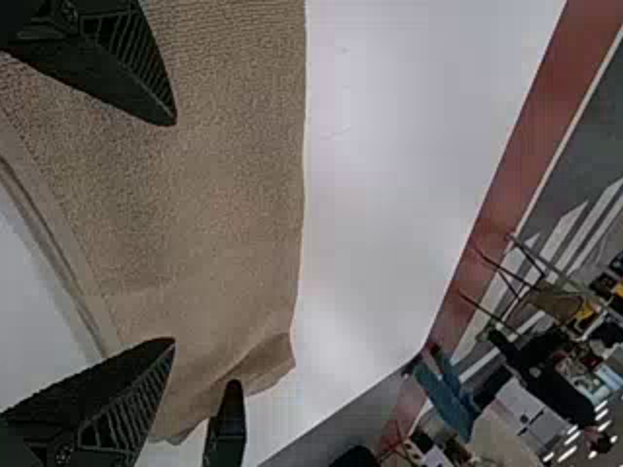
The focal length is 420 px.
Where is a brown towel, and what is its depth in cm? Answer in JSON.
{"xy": [160, 207], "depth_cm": 25.9}
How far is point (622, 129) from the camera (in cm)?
363.4
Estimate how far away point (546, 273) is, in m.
3.888
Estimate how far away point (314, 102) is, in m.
0.302
